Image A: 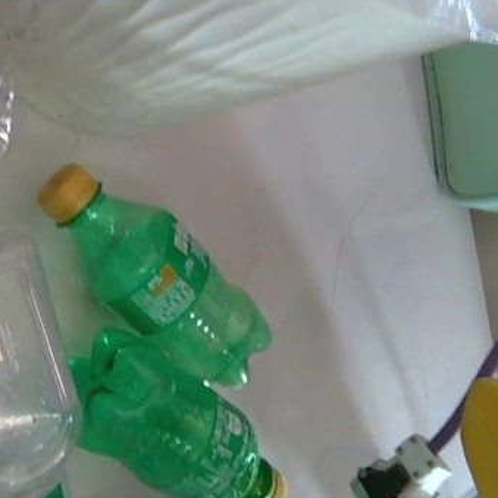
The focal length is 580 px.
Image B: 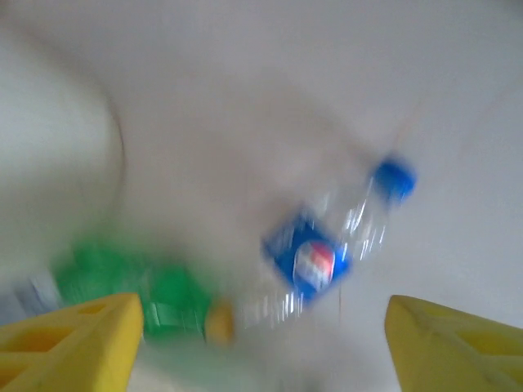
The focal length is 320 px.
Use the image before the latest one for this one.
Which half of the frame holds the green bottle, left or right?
left

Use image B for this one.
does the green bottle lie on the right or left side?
left

